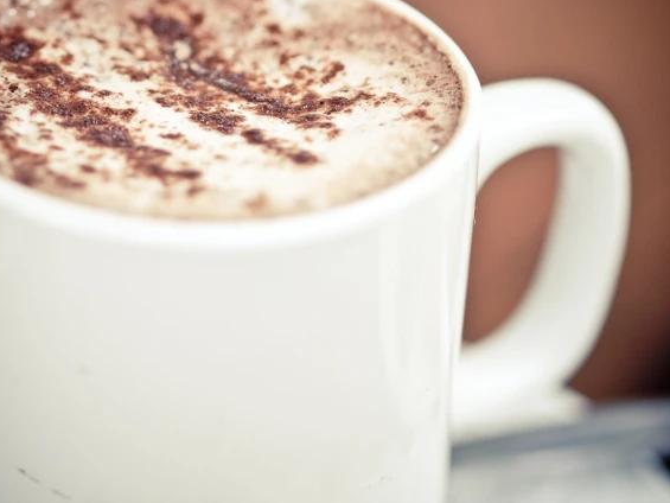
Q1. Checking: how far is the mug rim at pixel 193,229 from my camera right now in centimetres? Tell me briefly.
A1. It's roughly 15.6 centimetres from the lens.

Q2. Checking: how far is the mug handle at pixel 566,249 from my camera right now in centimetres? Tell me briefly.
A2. It's roughly 22.6 centimetres from the lens.

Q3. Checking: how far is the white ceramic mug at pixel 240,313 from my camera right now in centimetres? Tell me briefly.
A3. It's roughly 15.9 centimetres from the lens.

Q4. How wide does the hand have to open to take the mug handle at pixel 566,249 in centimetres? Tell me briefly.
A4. roughly 2.9 centimetres

